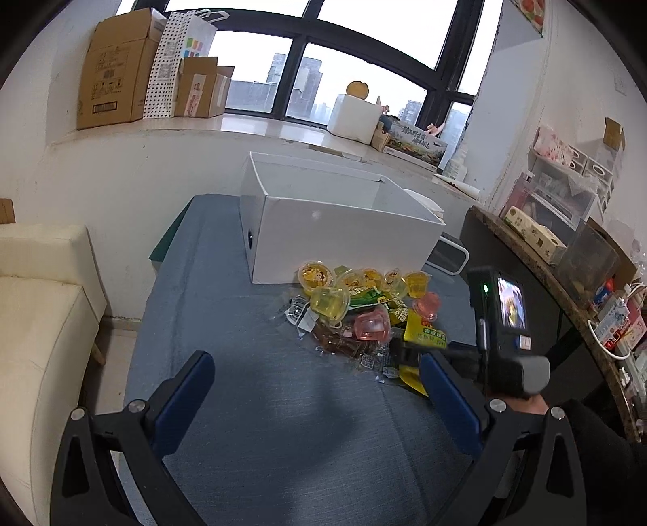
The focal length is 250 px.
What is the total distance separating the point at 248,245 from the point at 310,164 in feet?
0.69

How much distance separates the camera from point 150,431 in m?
0.06

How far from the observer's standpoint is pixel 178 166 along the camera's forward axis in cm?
47.3

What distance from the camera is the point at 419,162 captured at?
921 mm

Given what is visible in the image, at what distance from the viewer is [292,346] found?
25.8 centimetres

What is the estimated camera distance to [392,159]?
0.79 meters

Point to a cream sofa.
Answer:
(41, 308)

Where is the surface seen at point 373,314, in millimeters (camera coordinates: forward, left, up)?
(268, -60, -38)

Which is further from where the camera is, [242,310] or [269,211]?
[242,310]

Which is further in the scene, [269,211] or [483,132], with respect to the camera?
[483,132]

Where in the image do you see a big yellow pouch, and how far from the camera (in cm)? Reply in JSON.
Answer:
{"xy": [425, 336], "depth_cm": 28.8}

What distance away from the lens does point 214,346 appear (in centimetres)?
22.8

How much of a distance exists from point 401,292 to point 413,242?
0.08 meters

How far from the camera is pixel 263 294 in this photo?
1.000 feet

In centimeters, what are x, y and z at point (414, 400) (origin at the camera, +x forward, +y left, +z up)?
(24.0, -10.7, -13.4)

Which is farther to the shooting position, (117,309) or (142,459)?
(117,309)

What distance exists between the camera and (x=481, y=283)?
187 mm

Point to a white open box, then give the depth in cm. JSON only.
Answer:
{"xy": [340, 227], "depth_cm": 29.6}

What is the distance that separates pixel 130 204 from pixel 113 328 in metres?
0.56

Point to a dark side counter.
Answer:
(548, 278)

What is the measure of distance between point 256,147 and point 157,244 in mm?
379
